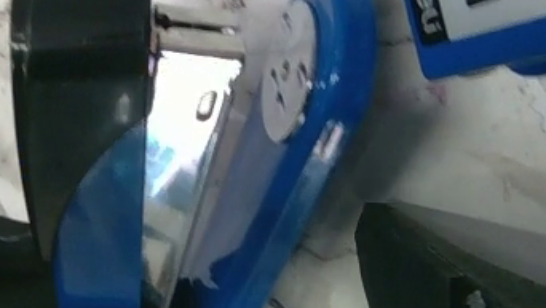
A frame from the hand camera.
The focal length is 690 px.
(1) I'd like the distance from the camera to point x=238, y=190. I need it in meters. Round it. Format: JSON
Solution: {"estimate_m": 0.16}
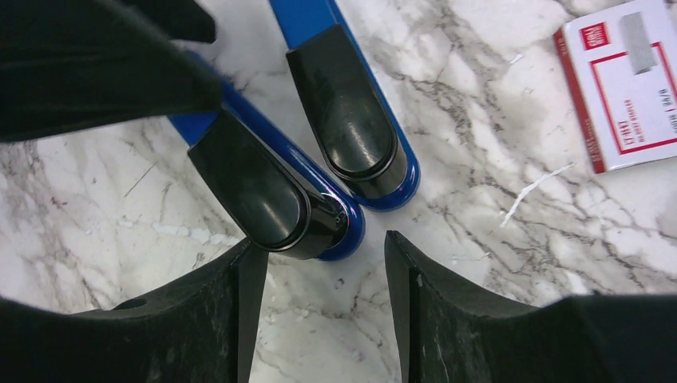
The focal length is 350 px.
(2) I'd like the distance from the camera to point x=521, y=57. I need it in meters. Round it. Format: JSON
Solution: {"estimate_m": 0.17}
